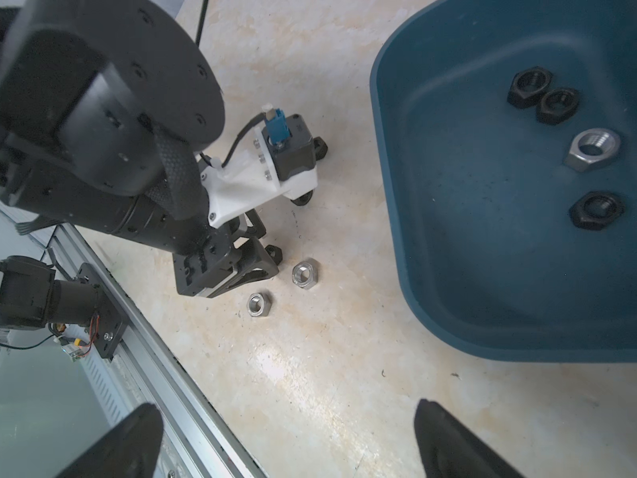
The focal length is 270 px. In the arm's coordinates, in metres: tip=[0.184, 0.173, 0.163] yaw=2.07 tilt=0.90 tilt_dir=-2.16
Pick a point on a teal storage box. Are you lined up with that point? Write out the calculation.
Teal storage box: pixel (450, 247)
Spot straight below the gripper: (382, 373)
Error right in the image ≈ 0.062 m
Error up in the image ≈ 0.090 m
Image right, in the arm's axes = (cos(yaw), sin(yaw)) = (cos(2.07), sin(2.07)) = (-0.479, 0.878)
Image up, in the arm's axes = (-sin(yaw), cos(yaw)) = (-0.878, -0.479)
Move = error right × image right + error up × image up = 0.062 × (-0.479, 0.878) + 0.090 × (-0.878, -0.479) = (-0.109, 0.011) m
Goal = tip + move = (0.184, 0.173) + (-0.109, 0.011) = (0.075, 0.184) m
Distance to move = √((-0.109)² + 0.011²) = 0.110 m
Lined up (within 0.02 m)? 0.110 ≥ 0.02, so no
